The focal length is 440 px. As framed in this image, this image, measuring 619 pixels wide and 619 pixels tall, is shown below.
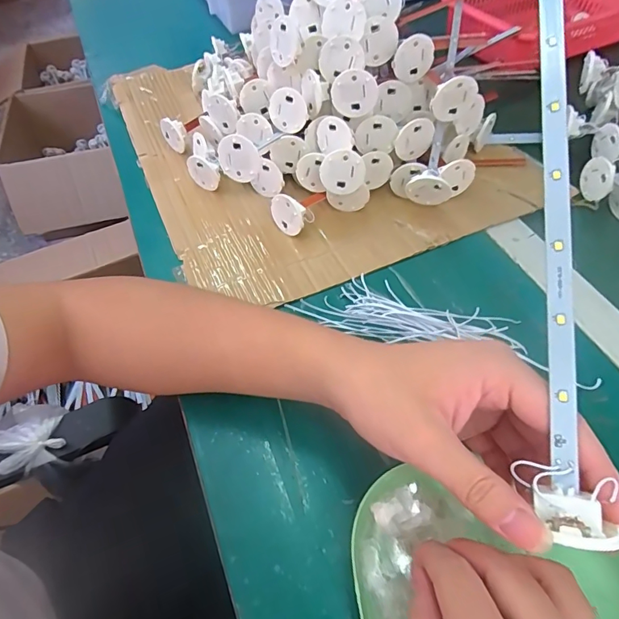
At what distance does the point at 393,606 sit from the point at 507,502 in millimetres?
102

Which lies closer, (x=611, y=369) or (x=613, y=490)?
(x=613, y=490)

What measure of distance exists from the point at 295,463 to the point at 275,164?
272 mm

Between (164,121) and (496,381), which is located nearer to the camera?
(496,381)

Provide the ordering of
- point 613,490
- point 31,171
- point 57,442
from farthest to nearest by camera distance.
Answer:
1. point 31,171
2. point 57,442
3. point 613,490

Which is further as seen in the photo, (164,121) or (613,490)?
(164,121)

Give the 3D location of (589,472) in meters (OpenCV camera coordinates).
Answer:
(0.118, 0.069, 0.203)

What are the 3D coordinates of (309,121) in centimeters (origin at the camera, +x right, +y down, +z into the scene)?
(-0.2, -17.2, 40.1)

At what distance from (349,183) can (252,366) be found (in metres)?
0.205

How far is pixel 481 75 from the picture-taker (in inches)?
21.07

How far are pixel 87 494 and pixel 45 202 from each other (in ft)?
3.470

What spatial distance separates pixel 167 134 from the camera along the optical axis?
1.537 feet

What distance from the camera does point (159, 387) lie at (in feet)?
0.986

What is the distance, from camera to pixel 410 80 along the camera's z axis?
0.411 meters

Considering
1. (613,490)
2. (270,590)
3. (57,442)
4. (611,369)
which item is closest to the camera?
(613,490)

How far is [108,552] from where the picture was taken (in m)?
0.464

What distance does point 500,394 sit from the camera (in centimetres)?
21.2

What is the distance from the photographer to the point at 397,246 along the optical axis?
40.0 centimetres

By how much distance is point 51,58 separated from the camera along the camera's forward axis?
4.893 ft

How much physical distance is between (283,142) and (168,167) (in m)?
0.145

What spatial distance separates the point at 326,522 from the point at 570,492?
0.137 metres

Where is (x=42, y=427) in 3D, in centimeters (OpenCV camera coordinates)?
(-28.5, 12.6, 45.1)

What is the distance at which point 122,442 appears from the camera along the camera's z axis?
48.2cm
